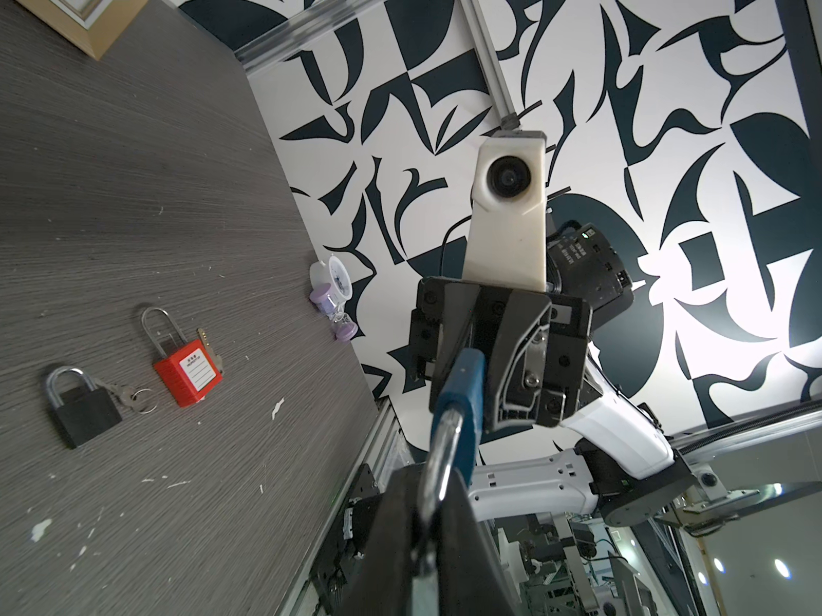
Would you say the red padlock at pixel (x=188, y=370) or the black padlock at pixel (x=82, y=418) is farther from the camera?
The red padlock is further away.
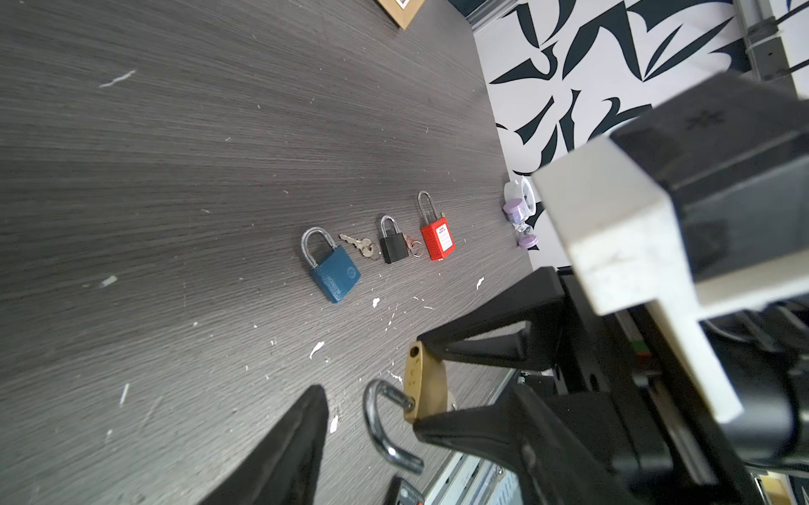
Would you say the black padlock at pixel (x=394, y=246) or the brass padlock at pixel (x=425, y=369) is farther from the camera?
The black padlock is further away.
